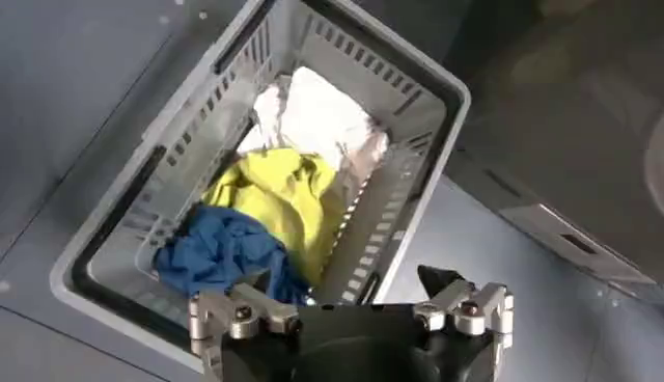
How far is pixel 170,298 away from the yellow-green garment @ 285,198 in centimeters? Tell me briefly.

Around 18.7 cm.

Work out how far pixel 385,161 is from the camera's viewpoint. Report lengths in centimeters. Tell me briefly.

About 55.2 cm.

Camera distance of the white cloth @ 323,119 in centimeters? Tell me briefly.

Its depth is about 55.2 cm.

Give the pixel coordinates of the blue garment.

229,254

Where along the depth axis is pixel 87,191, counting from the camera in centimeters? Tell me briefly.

Pixel 87,191 sits about 51.5 cm away.

